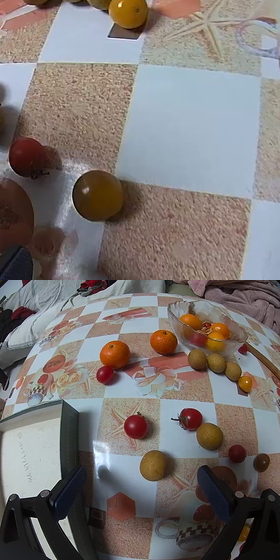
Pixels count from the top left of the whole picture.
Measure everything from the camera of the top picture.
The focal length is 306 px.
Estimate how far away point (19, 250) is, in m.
0.099
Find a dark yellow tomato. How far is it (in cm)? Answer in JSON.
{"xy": [97, 195], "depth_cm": 12.5}
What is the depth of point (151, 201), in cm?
13.9
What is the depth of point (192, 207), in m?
0.136
